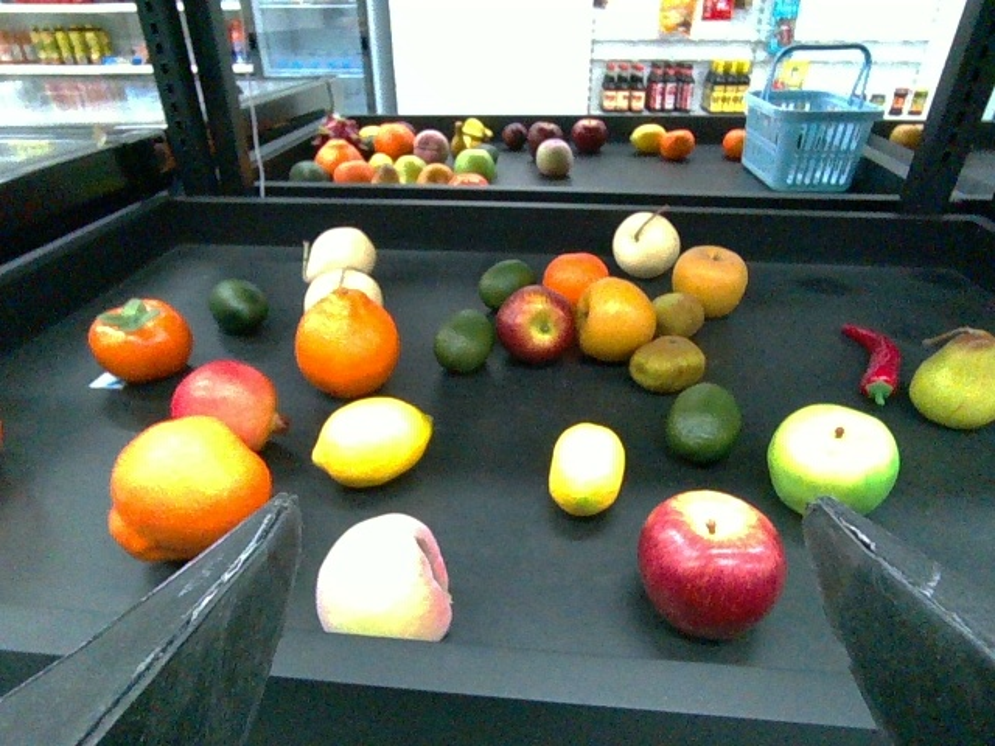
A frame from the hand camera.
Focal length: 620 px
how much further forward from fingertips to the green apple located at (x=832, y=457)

10.6in

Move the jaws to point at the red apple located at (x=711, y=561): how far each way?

right 4.3in and down 7.3in

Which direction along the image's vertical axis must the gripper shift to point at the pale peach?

down

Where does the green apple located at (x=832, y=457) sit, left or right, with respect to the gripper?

right

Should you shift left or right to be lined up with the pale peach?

left

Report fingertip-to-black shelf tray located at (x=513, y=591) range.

13.0in

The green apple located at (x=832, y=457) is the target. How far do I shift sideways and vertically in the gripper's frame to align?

right 8.9in and down 7.6in

